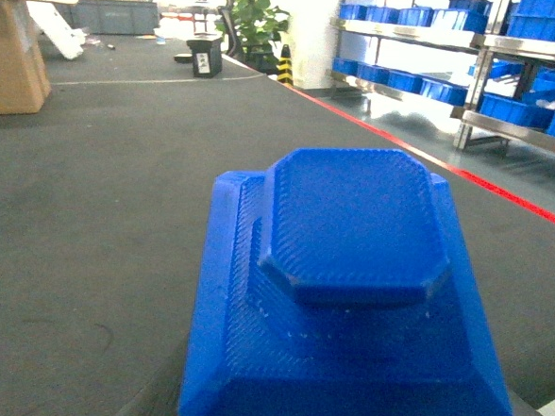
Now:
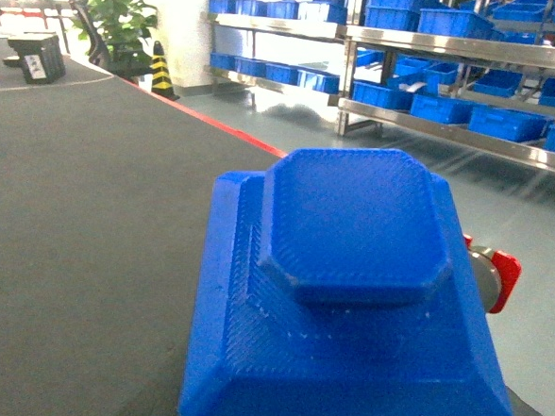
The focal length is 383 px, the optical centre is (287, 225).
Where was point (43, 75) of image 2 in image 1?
[208, 71]
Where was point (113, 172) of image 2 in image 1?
[276, 156]
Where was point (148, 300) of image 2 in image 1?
hidden
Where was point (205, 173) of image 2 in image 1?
hidden
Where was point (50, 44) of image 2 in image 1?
[216, 45]
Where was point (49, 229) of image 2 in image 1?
hidden
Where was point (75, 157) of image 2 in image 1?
[243, 140]
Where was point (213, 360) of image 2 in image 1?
on the gripper
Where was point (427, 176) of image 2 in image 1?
on the gripper
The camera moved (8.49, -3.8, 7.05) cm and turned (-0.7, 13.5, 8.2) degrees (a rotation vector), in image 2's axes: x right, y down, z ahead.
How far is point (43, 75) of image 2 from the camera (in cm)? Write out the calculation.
Match in image 1: (208, 71)
Lens distortion: small
Without the rotation = (208, 71) rotated by (0.7, -13.5, -8.2) degrees = (82, 72)
Parallax in x = 82 - 43 = 39 px
Pixels from centre = 82 - 287 = -205 px
Depth = (focal length * move right - pixels from centre * move ahead) / parallax = (383 * 8.49 - (-205) * 7.05) / 39 = (3251.67 - (-1445.25)) / 39 = 4696.92 / 39 = 120.4 cm
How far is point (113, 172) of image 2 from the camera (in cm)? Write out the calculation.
Match in image 1: (276, 156)
Lens distortion: small
Without the rotation = (276, 156) rotated by (0.7, -13.5, -8.2) degrees = (173, 157)
Parallax in x = 173 - 113 = 60 px
Pixels from centre = 173 - 287 = -114 px
Depth = (focal length * move right - pixels from centre * move ahead) / parallax = (383 * 8.49 - (-114) * 7.05) / 60 = (3251.67 - (-803.7)) / 60 = 4055.37 / 60 = 67.6 cm
